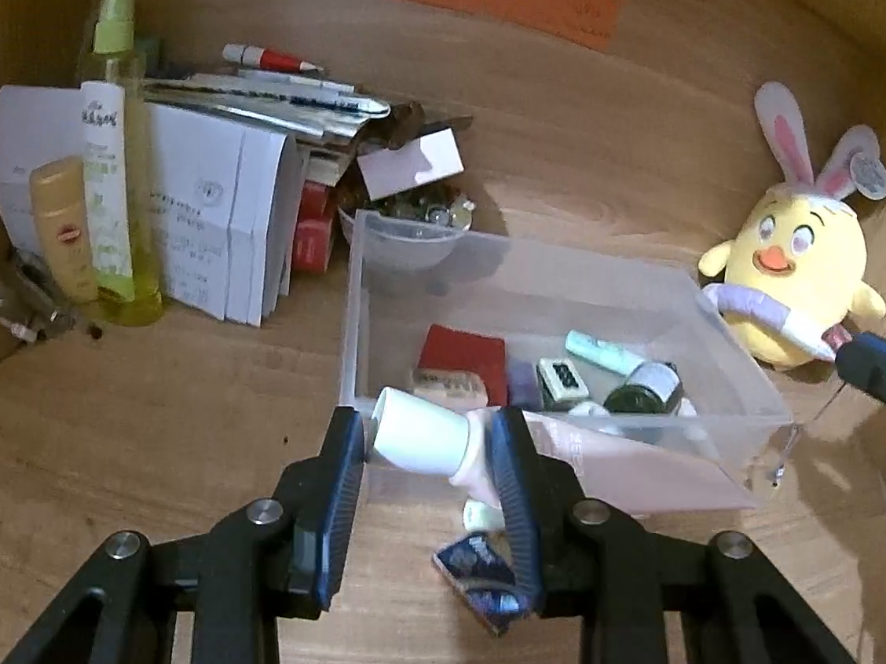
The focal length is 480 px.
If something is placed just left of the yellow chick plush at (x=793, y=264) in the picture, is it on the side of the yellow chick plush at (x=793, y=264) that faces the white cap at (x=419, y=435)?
yes
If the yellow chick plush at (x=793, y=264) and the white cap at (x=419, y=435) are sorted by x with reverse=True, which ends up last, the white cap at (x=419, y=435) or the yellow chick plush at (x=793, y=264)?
the white cap
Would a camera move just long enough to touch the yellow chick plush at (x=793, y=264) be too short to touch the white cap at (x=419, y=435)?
no
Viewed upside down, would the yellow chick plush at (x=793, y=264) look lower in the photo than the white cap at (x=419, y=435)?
yes
